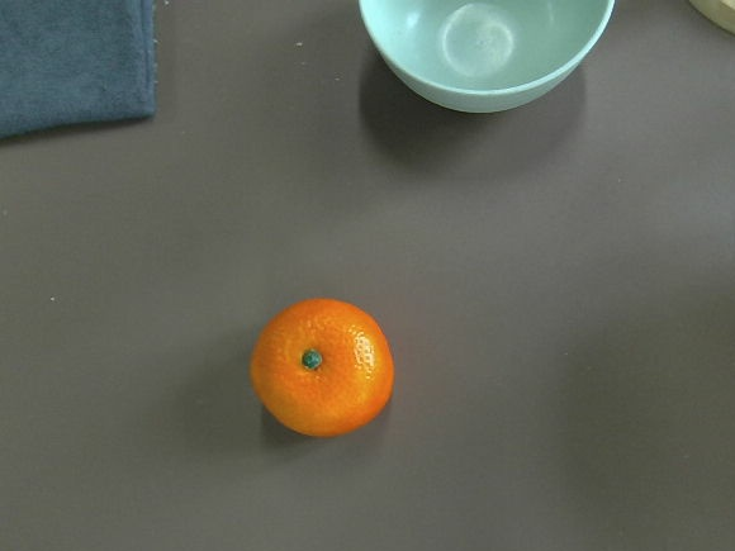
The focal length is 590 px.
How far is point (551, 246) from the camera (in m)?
0.336
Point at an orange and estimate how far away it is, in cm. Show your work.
Location: (322, 366)
Edge pixels: (291, 305), (353, 430)
Size in the image = √((353 - 291)² + (430 - 305)²) = 140 px
Real size ≈ 6.9 cm
Depth = focal length × real size / size in the image = 590 × 6.9 / 140 = 29.1 cm
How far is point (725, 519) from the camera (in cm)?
30.3
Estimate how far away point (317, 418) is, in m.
0.280
